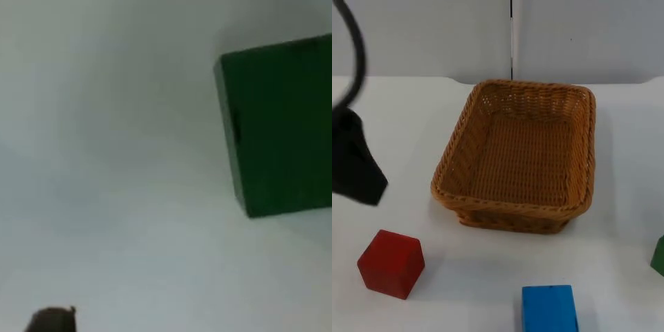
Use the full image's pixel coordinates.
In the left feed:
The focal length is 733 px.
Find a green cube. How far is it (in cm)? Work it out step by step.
Pixel: (313, 118)
Edge pixels: (302, 39), (331, 206)
Size in pixels = sqrt((331 - 302)**2 + (206 - 39)**2) = 169 px
Real size ~ 4.8 cm
Depth = focal length * real size / size in pixels = 733 * 4.8 / 169 = 20.8 cm
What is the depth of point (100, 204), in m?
0.263
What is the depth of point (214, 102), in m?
0.256
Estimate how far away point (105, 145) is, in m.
0.261
